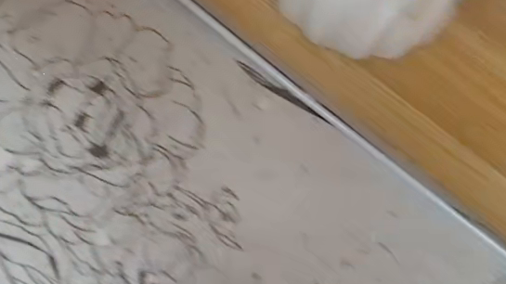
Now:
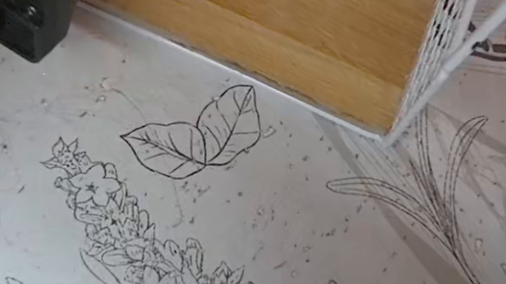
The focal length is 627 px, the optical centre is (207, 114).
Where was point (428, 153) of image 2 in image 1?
out of view
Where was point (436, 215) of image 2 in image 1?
out of view
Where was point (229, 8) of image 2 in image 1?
out of view
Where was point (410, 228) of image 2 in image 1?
out of view
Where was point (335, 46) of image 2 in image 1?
out of view
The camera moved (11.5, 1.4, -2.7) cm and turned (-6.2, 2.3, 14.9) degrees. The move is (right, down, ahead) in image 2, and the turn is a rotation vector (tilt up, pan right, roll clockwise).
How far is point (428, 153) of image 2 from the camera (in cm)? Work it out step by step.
In image 1: out of view, so can't triangulate
Depth ≈ 29.5 cm
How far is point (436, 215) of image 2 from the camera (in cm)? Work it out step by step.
In image 1: out of view, so can't triangulate
Depth ≈ 28.5 cm
